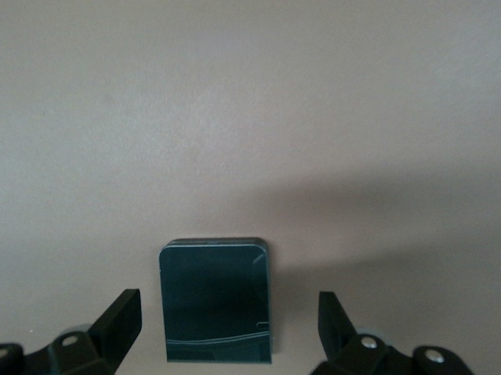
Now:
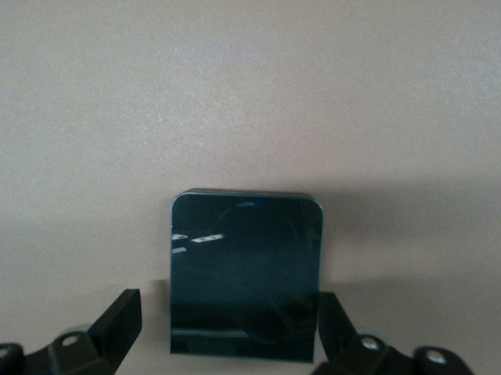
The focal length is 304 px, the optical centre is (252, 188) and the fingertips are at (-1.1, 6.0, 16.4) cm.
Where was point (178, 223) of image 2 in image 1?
[164, 266]
